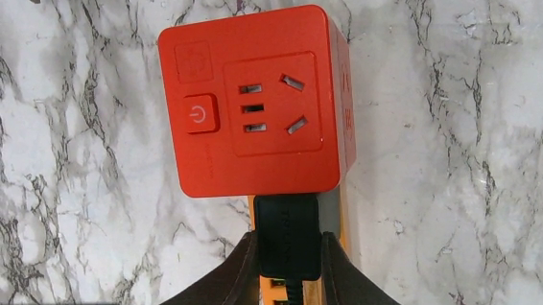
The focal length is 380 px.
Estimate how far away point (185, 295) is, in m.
0.086
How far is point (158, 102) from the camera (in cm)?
22.3
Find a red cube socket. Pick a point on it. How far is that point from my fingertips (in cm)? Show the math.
Where the fingertips would meet: at (293, 242), depth ≈ 14.9 cm
Red cube socket: at (259, 83), depth ≈ 12.0 cm
Ahead = object depth - fingertip depth = 12.0 - 14.9 = -2.9 cm
Right of the fingertips ≈ -0.9 cm
Down from the fingertips ≈ -5.4 cm
Total distance = √(ahead² + right² + down²) = √((-2.9)² + (-0.9)² + (-5.4)²) = 6.2 cm
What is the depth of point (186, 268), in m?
0.247
